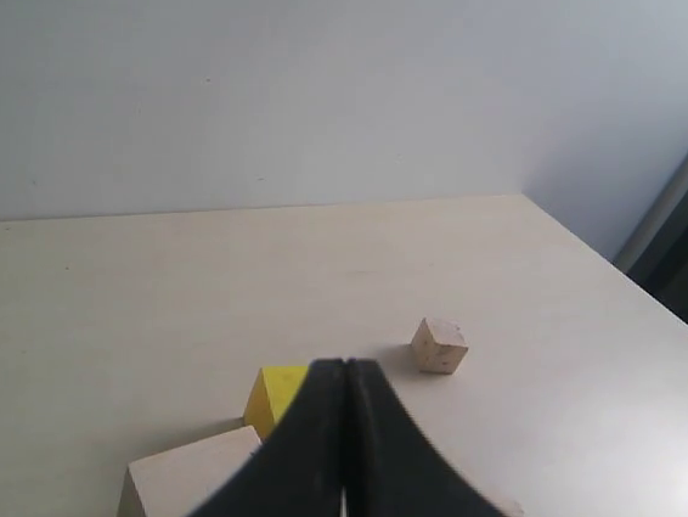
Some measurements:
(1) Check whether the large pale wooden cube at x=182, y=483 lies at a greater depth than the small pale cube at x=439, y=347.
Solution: no
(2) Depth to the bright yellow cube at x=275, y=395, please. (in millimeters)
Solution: approximately 442 mm
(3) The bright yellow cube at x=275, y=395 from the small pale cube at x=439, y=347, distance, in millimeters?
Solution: approximately 212 mm
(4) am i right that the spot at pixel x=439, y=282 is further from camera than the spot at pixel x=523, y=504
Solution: yes
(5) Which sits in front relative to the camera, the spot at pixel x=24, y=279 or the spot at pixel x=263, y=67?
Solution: the spot at pixel x=24, y=279
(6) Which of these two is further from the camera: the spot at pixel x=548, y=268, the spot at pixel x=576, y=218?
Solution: the spot at pixel x=576, y=218
